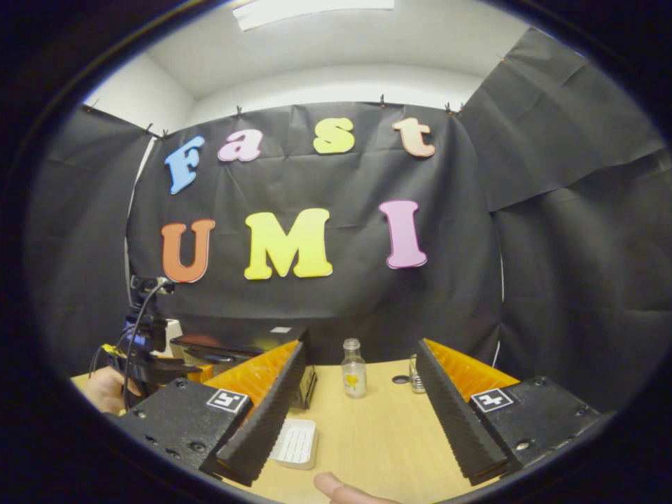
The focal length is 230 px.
<question>Report the depth value at pixel 544,223. I need it in centimetres. Round it.</question>
<answer>The depth is 50 cm.</answer>
<question>Give me the depth of pixel 222,387. I need it in centimetres. Round it.</question>
<answer>That's 8 cm.</answer>
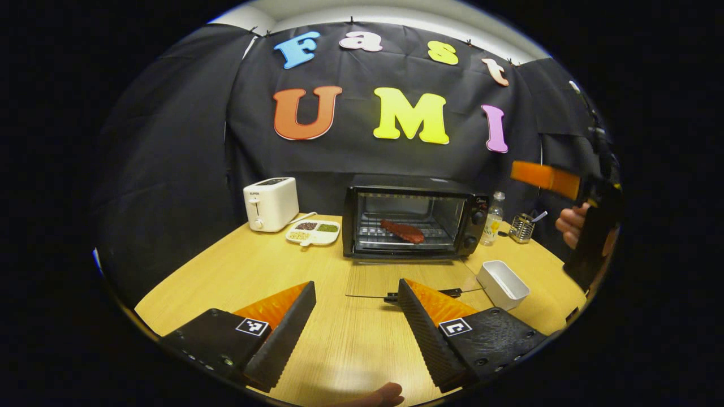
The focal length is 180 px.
<question>Report the depth value at the black electric oven at 472,195. I need it in centimetres. Round it.</question>
<answer>The depth is 34 cm.</answer>
<question>Give me the depth of the white toaster at 270,203. I need it in centimetres. Round it.</question>
<answer>That's 48 cm.</answer>
